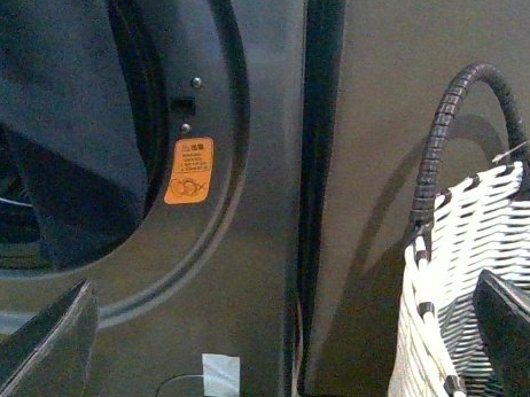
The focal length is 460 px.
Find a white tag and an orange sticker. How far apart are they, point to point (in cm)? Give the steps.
White tag: pixel (220, 370), depth ≈ 50.2 cm
Orange sticker: pixel (189, 180), depth ≈ 37.6 cm
Gap in the image plane ≈ 20.9 cm
Depth gap = 50.2 − 37.6 = 12.6 cm
Total distance = √(gap in the image plane² + depth gap²) = √(20.9² + 12.6²) = 24.4 cm
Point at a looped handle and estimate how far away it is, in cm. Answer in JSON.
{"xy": [481, 71], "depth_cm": 26.8}
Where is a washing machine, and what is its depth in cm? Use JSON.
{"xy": [195, 344], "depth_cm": 48.2}
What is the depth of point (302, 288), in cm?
47.0
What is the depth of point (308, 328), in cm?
48.9
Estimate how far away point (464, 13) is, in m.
0.31
